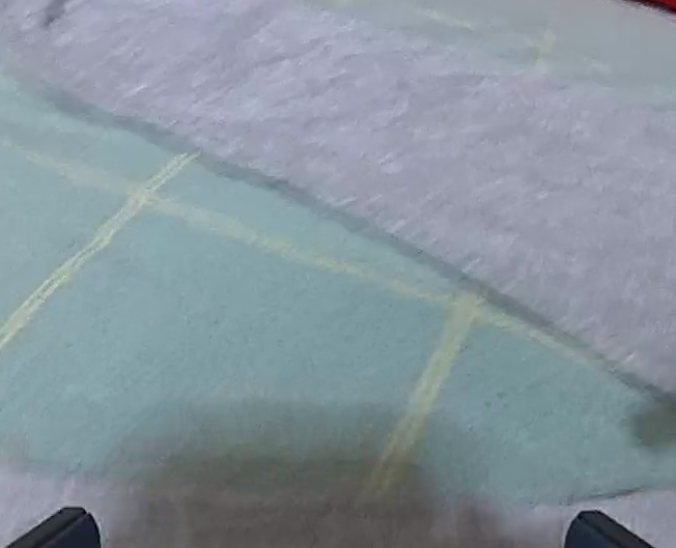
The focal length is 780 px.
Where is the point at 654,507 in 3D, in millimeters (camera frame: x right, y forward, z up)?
(114, 251, -82)

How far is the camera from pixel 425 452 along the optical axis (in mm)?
266

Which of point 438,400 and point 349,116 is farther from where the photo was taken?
point 349,116

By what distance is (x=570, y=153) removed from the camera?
412 millimetres

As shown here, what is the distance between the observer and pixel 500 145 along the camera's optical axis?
1.345 ft

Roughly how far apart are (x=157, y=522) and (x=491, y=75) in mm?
350

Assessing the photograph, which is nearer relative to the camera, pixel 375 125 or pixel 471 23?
pixel 375 125

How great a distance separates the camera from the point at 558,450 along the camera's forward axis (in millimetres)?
271

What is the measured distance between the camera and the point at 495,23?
0.54 metres

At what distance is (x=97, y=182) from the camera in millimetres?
357

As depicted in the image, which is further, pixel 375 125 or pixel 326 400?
pixel 375 125

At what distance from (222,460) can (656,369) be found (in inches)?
7.01

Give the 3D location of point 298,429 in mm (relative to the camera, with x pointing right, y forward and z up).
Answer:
(-14, 268, -55)

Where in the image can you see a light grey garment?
[446,123]

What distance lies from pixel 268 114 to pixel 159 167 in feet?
0.23

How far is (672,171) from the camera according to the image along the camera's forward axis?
0.41 m

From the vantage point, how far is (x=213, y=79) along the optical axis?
432 millimetres

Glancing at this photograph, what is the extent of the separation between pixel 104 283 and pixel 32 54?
212mm
